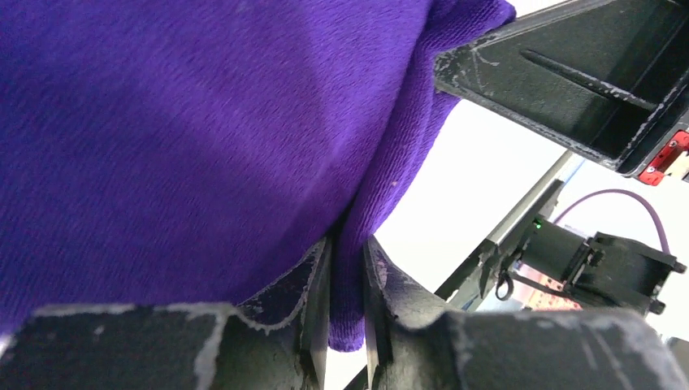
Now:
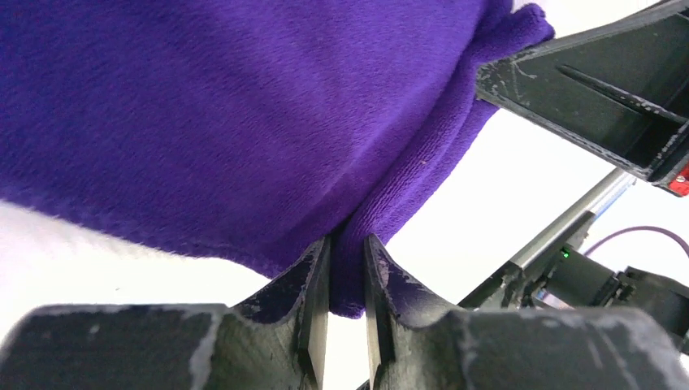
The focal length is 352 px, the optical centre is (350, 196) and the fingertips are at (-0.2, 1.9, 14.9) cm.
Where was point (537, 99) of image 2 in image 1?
[501, 88]
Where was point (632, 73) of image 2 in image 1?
[598, 55]
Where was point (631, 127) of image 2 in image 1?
[599, 113]
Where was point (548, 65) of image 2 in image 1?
[511, 50]
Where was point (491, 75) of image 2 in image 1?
[451, 64]
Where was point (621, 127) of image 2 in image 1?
[589, 114]
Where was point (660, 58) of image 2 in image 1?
[627, 37]
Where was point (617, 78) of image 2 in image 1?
[583, 62]
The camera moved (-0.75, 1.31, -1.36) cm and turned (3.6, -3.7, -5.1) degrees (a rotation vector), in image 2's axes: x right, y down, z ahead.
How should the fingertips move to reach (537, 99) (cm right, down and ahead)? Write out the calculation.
In image 1: (501, 88)
Lens distortion: small
With the camera's turn undone = (501, 88) rotated by (-3.6, 3.7, 5.1) degrees = (534, 124)
Shift in y = 124 − 99 = 25 px
Pixels from centre = 124 − 196 = -72 px
Depth = (focal length × move down − pixels from centre × move ahead) ÷ shift = (352 × 1.31 − (-72) × (-1.36)) ÷ 25 = (461.12 − 97.92) ÷ 25 = 363.2 ÷ 25 = 14.5 cm
Right of the camera = (x − centre x) × depth ÷ focal length = (537 − 350) × 14.5 ÷ 352 = 7.7 cm
Down from the camera = (y − centre y) × depth ÷ focal length = (99 − 196) × 14.5 ÷ 352 = -4.0 cm
Offset = (right, down, depth) − fingertips = (7.7, -4.0, 14.5) − (-0.2, 1.9, 14.9) = (7.9, -5.9, -0.4) cm
Is that point where the fingertips would close? no
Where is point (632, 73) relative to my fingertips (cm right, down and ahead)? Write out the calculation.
In image 1: (598, 55)
Lens distortion: small
With the camera's turn undone = (598, 55) rotated by (-3.6, 3.7, 5.1) degrees = (639, 98)
Shift in y = 98 − 73 = 25 px
Pixels from centre = 98 − 196 = -98 px
Depth = (focal length × move down − pixels from centre × move ahead) ÷ shift = (352 × 1.31 − (-98) × (-1.36)) ÷ 25 = (461.12 − 133.28) ÷ 25 = 327.84 ÷ 25 = 13.1 cm
Right of the camera ≈ 10.7 cm
Down from the camera ≈ -4.6 cm
Offset = (right, down, depth) − fingertips = (10.7, -4.6, 13.1) − (-0.2, 1.9, 14.9) = (10.9, -6.5, -1.8) cm
Is that point where the fingertips would close? no
